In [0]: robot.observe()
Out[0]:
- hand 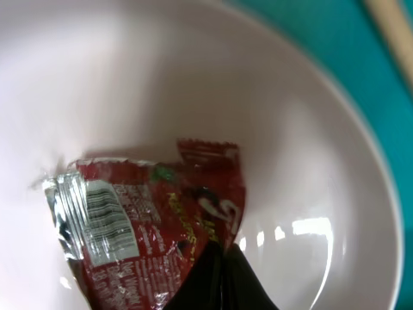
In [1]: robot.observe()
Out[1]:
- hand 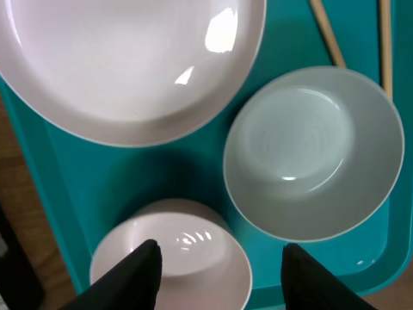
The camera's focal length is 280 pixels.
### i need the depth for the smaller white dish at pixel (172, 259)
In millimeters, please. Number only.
252

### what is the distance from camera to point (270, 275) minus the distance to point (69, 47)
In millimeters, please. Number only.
61

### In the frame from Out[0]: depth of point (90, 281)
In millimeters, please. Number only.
115

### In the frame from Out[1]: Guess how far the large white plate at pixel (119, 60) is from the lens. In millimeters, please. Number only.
207

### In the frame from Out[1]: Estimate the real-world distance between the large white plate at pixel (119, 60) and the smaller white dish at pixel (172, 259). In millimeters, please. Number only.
172

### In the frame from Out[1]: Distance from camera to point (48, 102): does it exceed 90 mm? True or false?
True

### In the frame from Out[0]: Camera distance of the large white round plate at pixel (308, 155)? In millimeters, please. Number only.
93

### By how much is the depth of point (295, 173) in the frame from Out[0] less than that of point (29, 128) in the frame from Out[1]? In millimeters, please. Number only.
122

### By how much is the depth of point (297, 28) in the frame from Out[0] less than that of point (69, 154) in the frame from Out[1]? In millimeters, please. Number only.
148

